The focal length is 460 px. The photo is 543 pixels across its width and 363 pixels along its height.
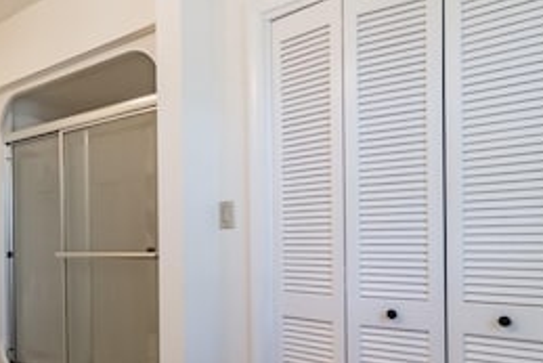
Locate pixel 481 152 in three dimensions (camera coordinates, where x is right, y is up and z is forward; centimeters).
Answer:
(57, 6, 155)

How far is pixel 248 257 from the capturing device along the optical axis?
5.98 feet

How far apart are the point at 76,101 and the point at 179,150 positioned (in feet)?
3.86

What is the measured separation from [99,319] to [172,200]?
3.13 feet

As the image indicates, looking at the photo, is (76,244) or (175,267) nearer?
(175,267)

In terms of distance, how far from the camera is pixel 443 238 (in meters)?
1.56

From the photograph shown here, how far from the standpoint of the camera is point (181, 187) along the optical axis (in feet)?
5.69

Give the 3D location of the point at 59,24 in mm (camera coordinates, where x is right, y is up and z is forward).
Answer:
(-1091, 781, 2281)

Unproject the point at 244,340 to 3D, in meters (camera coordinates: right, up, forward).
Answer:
(-0.13, -0.64, 1.79)

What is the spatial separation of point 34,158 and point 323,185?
5.72ft

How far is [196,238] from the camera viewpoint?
1.77 metres

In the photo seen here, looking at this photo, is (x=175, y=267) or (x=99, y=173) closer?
(x=175, y=267)

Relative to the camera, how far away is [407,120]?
165 cm

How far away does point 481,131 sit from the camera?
1561 millimetres

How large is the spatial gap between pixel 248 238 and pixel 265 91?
568 mm

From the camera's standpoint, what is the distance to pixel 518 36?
1.55 m

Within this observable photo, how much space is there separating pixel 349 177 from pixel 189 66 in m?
0.74

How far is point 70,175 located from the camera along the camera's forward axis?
7.86 feet

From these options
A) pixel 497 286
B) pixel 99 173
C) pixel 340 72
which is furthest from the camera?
pixel 99 173

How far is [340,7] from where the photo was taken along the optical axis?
179 cm

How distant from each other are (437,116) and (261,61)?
67 centimetres

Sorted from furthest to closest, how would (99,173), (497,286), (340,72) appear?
(99,173) → (340,72) → (497,286)
